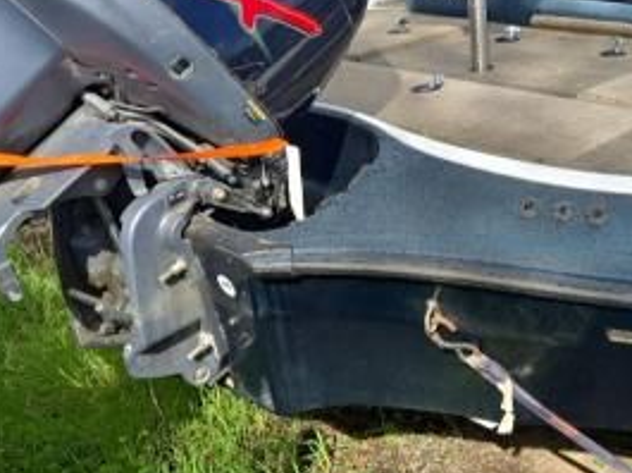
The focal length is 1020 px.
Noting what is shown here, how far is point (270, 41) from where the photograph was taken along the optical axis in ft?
5.79

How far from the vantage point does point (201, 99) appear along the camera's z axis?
1689 millimetres

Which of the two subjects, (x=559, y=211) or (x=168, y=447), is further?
(x=168, y=447)

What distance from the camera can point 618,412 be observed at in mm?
1736

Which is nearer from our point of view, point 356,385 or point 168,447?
point 356,385

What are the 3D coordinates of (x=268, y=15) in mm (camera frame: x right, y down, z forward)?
(-81, -381, 1755)

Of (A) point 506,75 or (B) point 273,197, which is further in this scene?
(A) point 506,75

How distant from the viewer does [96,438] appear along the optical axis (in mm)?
2950

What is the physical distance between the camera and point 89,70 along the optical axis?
5.47ft

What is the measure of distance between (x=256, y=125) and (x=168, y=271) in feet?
0.94

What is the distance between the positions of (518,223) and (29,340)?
2.21m

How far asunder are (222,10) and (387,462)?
164 cm

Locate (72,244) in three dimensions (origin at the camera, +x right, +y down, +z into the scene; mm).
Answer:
(-460, 12, 2031)

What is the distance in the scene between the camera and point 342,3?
1.88 meters

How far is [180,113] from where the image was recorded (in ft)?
5.59

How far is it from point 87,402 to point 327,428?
0.70 m

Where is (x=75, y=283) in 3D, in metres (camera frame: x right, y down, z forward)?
(-0.46, 0.09, 2.05)

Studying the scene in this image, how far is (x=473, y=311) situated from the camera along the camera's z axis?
1766 millimetres

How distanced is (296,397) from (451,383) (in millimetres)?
347

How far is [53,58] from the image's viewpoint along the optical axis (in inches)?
64.6

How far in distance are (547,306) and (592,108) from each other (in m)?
0.73

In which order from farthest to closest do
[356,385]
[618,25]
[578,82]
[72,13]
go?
[618,25] → [578,82] → [356,385] → [72,13]

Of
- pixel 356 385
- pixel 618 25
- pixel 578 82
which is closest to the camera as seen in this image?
pixel 356 385
